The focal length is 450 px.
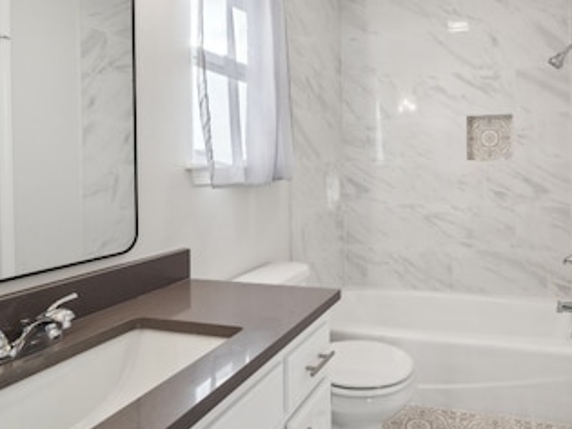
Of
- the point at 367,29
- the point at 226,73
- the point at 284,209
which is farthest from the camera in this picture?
the point at 367,29

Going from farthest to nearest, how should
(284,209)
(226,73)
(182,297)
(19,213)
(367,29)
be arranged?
1. (367,29)
2. (284,209)
3. (226,73)
4. (182,297)
5. (19,213)

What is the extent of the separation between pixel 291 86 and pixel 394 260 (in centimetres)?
144

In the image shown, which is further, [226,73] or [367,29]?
[367,29]

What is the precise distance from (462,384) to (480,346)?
22 centimetres

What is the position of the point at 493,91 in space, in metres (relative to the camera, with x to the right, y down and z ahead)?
(1.38, -0.81, 2.69)

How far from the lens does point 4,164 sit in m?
1.12

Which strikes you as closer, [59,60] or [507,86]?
[59,60]

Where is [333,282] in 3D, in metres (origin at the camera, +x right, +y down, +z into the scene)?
(0.35, 0.44, 3.07)

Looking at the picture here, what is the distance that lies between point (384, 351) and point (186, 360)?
3.66 feet

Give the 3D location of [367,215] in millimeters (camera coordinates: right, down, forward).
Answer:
(610, -5, 3186)

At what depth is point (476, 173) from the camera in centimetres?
281

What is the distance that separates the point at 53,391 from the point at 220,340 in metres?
0.32

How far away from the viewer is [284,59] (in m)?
2.12

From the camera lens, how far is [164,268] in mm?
1566

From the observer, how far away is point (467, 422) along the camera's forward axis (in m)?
2.15

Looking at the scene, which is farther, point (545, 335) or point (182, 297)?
point (545, 335)

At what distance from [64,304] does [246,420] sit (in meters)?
0.58

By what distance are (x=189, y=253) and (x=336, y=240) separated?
159 centimetres

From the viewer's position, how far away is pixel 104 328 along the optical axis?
1212mm

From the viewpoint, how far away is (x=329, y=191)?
300 cm

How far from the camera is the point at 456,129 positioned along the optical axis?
283 cm

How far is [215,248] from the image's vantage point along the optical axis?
73.6 inches
